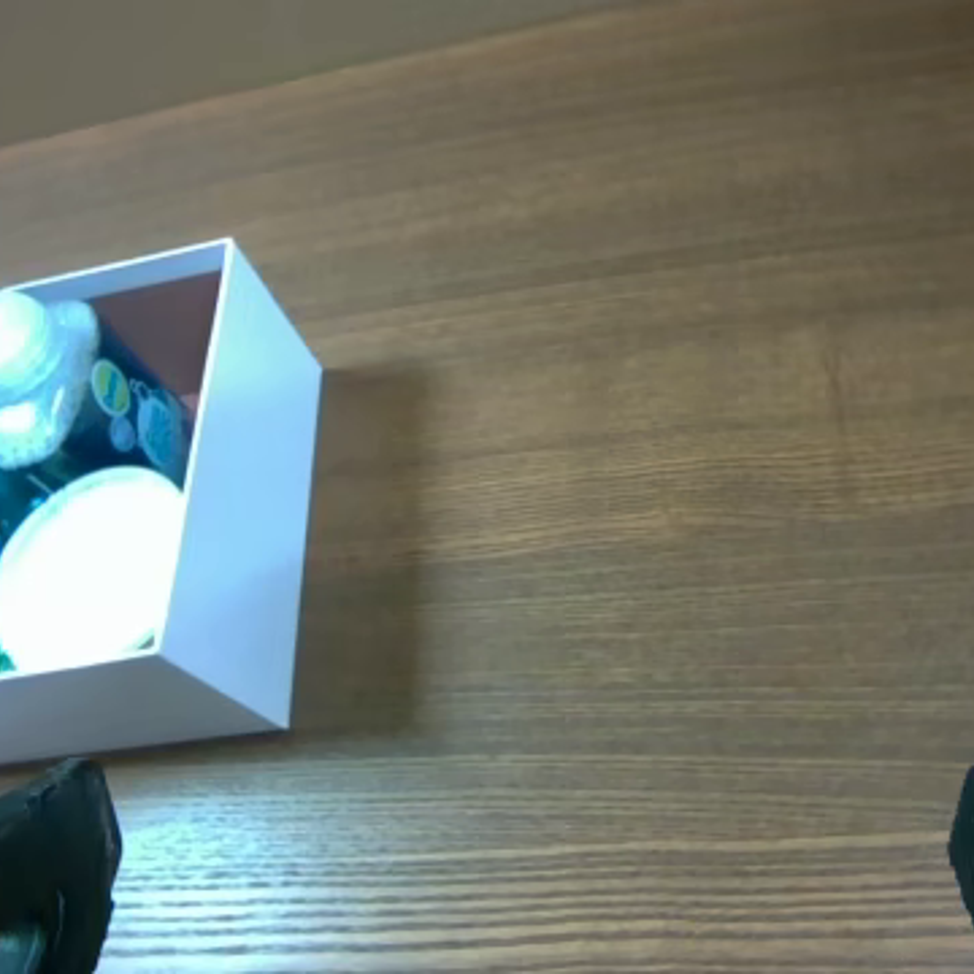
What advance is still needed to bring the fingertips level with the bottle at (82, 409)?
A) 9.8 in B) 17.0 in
A) 9.8 in
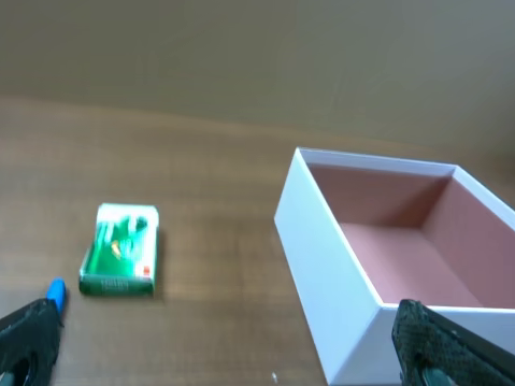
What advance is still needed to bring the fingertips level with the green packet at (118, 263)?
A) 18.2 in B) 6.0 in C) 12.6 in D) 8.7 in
B) 6.0 in
